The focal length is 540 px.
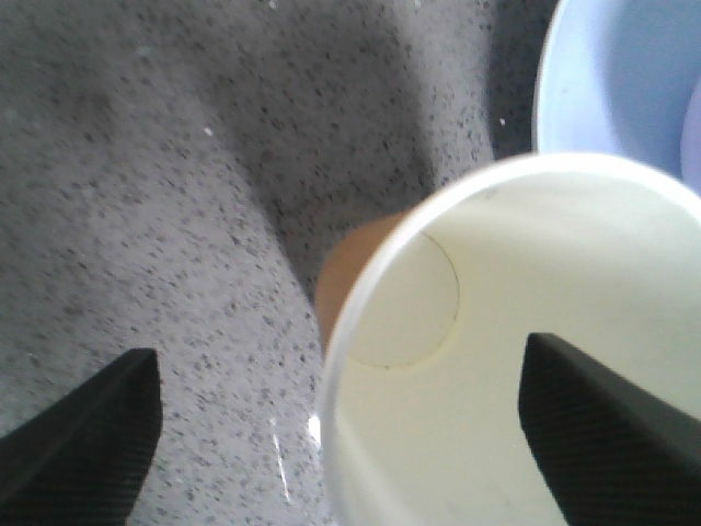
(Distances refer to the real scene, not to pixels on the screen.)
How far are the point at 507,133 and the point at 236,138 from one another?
108 mm

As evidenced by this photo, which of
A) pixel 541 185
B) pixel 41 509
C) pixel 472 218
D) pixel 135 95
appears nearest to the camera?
pixel 41 509

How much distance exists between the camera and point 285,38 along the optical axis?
20.9 cm

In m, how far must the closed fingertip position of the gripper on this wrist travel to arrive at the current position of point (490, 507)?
0.051

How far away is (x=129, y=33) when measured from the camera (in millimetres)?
202

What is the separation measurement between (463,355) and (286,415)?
0.244ft

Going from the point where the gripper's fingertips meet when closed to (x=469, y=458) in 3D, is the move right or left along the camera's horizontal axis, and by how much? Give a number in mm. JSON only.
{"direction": "right", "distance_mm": 35}

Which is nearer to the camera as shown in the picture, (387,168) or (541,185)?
(541,185)

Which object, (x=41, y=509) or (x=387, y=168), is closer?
(x=41, y=509)

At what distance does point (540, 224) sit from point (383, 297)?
9.2 cm

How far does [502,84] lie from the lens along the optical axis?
0.217 metres

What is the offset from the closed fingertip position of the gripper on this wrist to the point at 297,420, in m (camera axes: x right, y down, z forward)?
(-0.018, 0.041, 0.098)

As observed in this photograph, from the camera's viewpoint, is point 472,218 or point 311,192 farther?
point 311,192

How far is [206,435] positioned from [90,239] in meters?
0.088

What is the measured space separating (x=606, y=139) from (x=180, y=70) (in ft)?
0.545

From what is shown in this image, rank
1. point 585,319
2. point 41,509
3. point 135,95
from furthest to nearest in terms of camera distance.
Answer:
point 135,95, point 585,319, point 41,509

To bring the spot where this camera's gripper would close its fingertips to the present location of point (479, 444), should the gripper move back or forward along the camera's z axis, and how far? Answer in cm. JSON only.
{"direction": "forward", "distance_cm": 3.7}

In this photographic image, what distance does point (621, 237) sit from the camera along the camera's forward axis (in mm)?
115

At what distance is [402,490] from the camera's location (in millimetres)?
131

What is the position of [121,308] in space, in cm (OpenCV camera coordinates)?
(-8.3, 2.5, 20.7)

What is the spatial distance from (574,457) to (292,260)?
0.442ft

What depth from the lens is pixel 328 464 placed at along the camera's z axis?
0.092 meters

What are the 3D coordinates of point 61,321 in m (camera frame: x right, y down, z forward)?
(-0.104, 0.029, 0.204)

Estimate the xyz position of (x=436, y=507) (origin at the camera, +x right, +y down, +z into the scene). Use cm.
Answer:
(2.2, 6.2, 12.8)

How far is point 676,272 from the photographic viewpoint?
11.2 cm

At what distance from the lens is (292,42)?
0.687 feet

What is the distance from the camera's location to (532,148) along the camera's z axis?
0.718ft
